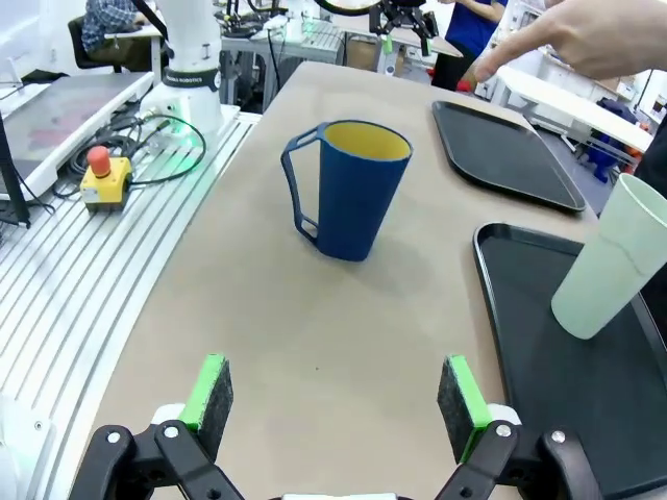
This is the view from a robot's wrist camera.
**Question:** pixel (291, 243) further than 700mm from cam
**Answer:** no

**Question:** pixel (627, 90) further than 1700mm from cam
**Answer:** yes

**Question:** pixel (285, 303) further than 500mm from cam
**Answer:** no

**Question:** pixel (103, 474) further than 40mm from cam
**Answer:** yes

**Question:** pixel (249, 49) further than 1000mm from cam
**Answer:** yes

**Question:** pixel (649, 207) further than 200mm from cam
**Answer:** yes

